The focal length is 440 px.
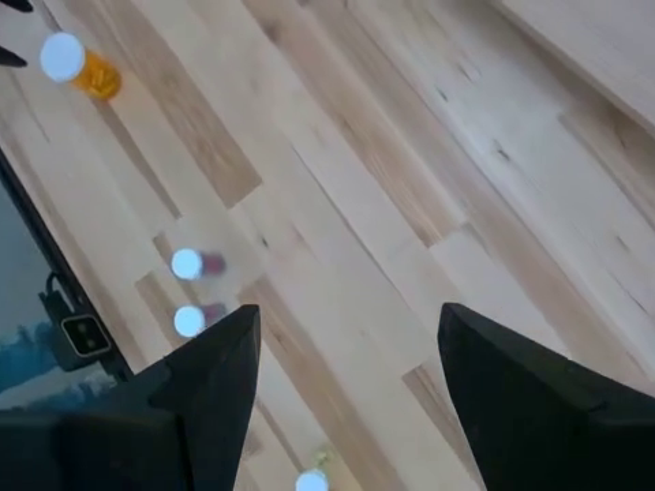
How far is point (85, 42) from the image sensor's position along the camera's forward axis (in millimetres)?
484

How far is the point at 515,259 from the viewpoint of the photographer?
390 mm

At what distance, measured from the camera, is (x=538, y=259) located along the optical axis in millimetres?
386

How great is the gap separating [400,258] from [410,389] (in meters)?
0.12

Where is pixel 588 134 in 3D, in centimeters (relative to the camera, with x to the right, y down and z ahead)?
(22.1, -9.4, 38.3)

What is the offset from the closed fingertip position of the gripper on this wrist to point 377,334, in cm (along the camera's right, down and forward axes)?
(3.9, 6.3, 30.1)

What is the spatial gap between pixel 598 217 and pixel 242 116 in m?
0.34

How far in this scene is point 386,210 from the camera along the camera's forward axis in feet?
1.35

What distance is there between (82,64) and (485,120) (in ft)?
1.24

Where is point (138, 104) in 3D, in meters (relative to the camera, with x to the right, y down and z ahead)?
(-0.203, -0.152, 0.468)

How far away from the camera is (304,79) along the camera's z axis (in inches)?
17.07

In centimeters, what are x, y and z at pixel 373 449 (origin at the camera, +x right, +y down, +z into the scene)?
(4.1, 18.7, 40.6)

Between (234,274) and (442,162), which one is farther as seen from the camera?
(234,274)

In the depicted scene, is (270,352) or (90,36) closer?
(270,352)

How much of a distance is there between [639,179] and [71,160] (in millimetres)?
554

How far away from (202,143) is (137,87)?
102mm

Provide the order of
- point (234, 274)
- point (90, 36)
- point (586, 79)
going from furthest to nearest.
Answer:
point (90, 36) → point (234, 274) → point (586, 79)

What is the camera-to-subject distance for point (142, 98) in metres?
0.47

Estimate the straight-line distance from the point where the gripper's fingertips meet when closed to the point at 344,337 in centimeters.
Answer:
31.4

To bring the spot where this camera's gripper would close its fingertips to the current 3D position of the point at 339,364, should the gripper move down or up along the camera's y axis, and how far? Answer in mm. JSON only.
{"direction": "down", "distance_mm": 92}

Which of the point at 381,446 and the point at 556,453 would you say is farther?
the point at 381,446

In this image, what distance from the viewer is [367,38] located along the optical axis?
0.42 meters

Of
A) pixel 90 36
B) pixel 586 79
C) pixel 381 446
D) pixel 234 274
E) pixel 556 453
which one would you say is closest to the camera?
pixel 556 453

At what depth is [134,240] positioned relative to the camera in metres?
0.46

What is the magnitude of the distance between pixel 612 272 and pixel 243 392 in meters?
0.38

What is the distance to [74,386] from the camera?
45.9cm

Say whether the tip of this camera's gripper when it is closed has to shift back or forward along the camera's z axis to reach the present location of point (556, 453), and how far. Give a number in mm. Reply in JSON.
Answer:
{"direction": "back", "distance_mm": 45}
